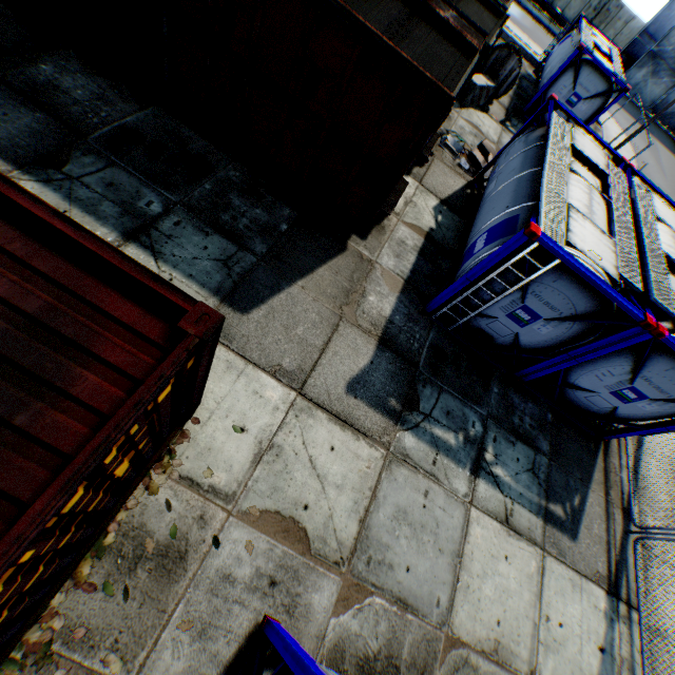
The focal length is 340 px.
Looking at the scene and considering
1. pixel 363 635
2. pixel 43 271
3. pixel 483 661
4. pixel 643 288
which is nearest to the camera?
pixel 43 271

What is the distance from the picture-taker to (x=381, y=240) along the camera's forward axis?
860cm

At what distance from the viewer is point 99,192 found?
6.03 meters

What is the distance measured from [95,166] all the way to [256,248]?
3.18 metres

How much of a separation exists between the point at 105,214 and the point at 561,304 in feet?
28.0

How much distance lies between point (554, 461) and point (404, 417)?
4145 mm

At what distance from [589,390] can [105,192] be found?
427 inches

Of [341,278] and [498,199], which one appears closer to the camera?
[341,278]

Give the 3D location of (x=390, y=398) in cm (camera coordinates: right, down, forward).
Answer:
(107, 122, 677)

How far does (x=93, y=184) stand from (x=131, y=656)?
23.2 feet

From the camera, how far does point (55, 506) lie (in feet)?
6.35

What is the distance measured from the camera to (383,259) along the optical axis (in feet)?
27.4

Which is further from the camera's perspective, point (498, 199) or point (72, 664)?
point (498, 199)

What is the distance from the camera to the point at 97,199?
5.96 metres

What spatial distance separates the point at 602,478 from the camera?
8344 millimetres

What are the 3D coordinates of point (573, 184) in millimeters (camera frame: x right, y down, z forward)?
(5276, -3435, 7555)

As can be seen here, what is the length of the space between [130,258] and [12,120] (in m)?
6.09

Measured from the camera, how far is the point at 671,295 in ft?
23.2

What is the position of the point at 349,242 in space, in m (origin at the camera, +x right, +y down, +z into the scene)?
(0.29, -2.30, 8.12)

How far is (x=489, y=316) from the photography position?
291 inches

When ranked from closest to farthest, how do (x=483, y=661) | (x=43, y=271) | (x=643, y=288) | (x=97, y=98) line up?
1. (x=43, y=271)
2. (x=483, y=661)
3. (x=97, y=98)
4. (x=643, y=288)

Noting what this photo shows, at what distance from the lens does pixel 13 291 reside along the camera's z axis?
2.36 meters
